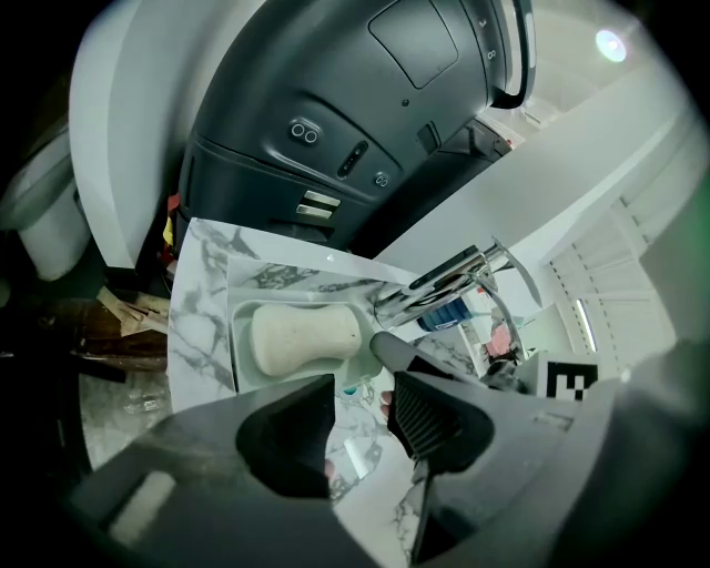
Between the surface at (395, 301) and the surface at (267, 226), the distance is 326 millimeters.
Judging by eye, the surface at (330, 222) is 436 millimeters from the camera.
Between the surface at (367, 411) and the surface at (395, 234), the one more in the foreground is the surface at (367, 411).
Looking at the surface at (326, 227) and the surface at (409, 229), the one further back is the surface at (409, 229).
Comparing the surface at (267, 226) and the surface at (395, 301), the more distant object is the surface at (267, 226).
From the surface at (367, 411) to the surface at (395, 234) it is 580 millimeters.
Taking depth into account, the surface at (326, 227) and the surface at (330, 222) are 22 millimeters apart.
